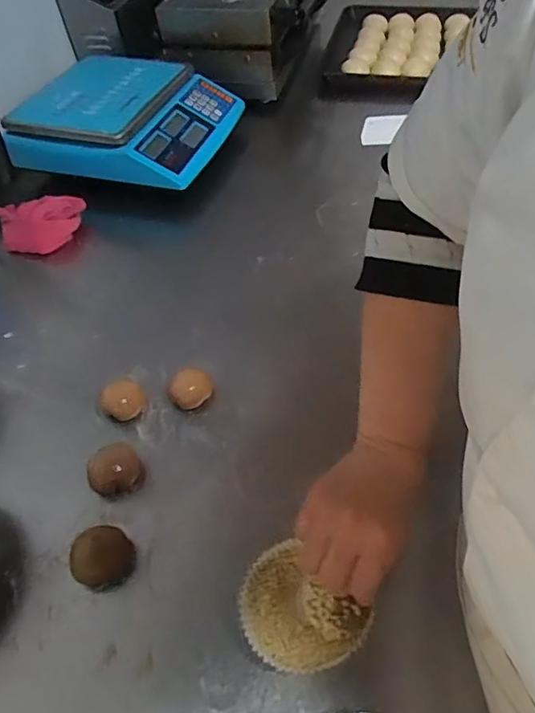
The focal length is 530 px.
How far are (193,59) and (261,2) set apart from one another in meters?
0.164

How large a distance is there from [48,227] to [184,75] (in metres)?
0.389

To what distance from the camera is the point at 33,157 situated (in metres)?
0.836

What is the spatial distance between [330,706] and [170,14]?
1.020 metres

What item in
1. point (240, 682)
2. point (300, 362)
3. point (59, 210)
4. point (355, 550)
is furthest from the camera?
point (59, 210)

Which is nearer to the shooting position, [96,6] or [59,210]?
[59,210]

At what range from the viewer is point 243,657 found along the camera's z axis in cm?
44.2

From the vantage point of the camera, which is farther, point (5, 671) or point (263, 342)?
point (263, 342)

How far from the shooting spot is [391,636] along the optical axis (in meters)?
0.461

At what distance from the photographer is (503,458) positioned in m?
0.225

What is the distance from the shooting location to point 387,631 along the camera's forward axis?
0.462 meters

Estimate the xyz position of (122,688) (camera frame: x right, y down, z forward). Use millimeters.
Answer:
(-109, 253, 438)

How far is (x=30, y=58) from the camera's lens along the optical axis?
1017 mm

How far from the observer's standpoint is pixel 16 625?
1.553 feet

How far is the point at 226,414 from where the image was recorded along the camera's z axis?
574 mm

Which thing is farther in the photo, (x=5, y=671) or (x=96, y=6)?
(x=96, y=6)

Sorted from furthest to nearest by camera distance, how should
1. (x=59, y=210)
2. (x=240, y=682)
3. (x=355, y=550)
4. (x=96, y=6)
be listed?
1. (x=96, y=6)
2. (x=59, y=210)
3. (x=240, y=682)
4. (x=355, y=550)

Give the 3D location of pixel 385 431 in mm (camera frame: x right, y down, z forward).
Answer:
(92, 57, 405)

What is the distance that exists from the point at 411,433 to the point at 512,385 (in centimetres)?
18.6

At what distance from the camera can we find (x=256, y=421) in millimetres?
568

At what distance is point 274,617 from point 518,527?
0.267 m

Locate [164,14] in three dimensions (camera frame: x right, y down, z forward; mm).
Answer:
(-180, -598, 887)

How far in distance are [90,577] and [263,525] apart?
0.152 meters
